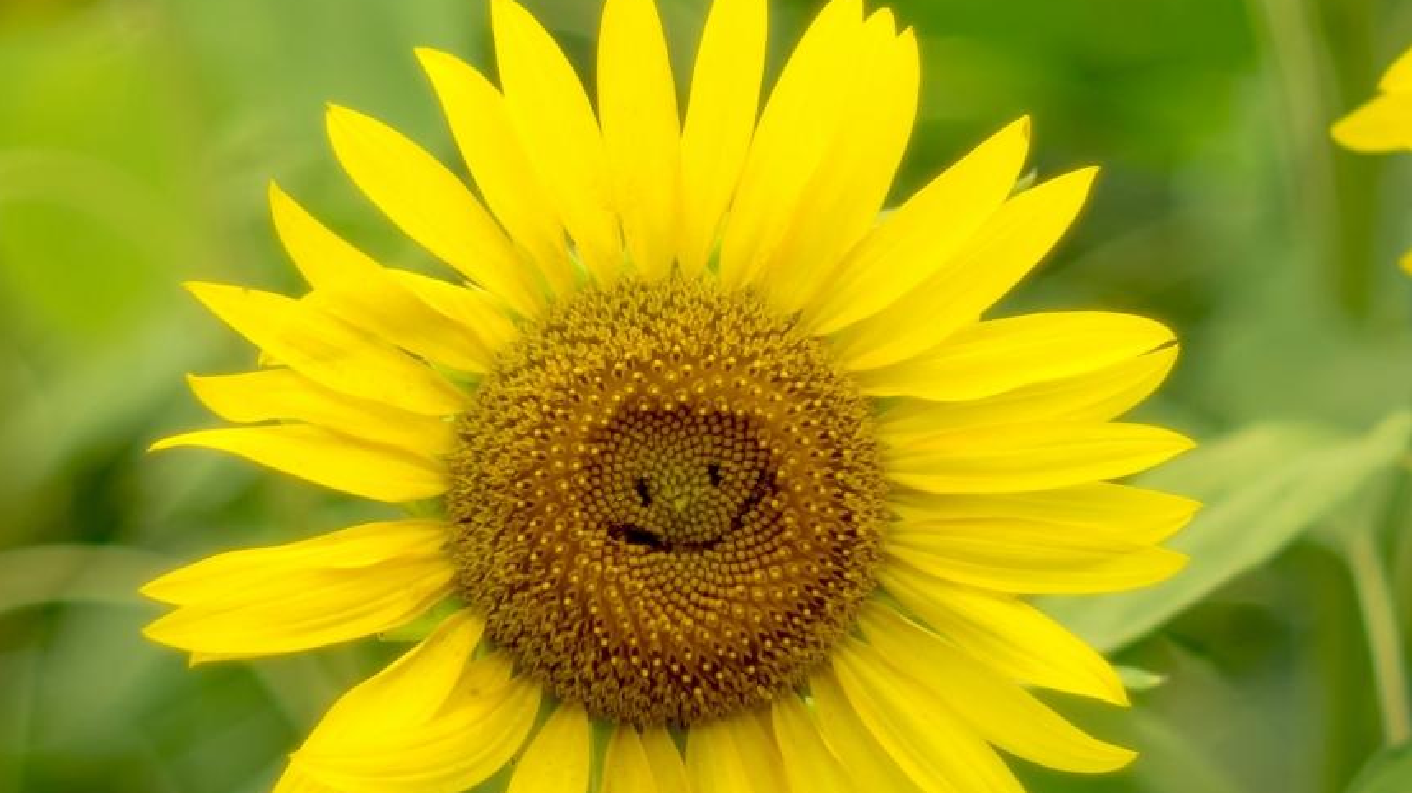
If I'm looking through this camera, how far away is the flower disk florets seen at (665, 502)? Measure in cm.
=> Roughly 56.7cm from the viewpoint.
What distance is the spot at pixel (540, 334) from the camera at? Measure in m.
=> It's 0.561m away.
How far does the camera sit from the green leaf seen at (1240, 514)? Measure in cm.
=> About 62.0cm.
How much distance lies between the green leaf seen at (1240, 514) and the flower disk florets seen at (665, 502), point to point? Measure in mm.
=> Roughly 117mm in a straight line.
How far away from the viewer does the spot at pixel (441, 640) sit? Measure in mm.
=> Maybe 552mm.
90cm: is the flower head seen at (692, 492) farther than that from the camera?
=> Nope.
